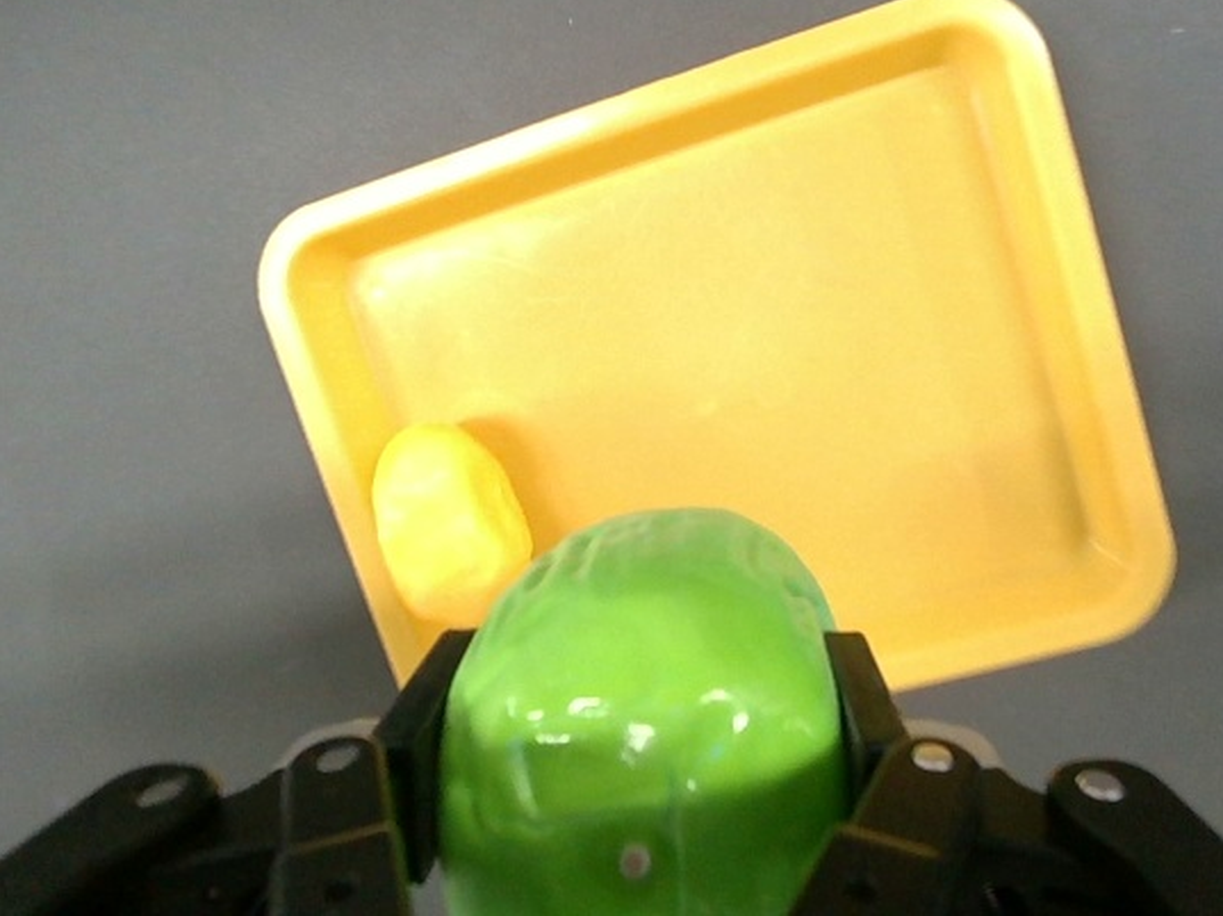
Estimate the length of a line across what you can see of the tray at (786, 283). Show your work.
Actual span ≈ 32.6 cm
Edges: (344, 539), (1108, 284)
Span in the image = √((1108 − 344)² + (539 − 284)²) = 805 px
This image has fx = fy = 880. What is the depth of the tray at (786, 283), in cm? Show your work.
Distance = focal length × actual span / span in the image = 880 × 32.6 / 805 = 35.6 cm
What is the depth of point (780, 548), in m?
0.154
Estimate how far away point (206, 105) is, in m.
0.382
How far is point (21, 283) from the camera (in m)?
0.402
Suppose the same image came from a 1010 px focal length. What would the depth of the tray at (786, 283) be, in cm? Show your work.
Distance = focal length × actual span / span in the image = 1010 × 32.6 / 805 = 40.9 cm
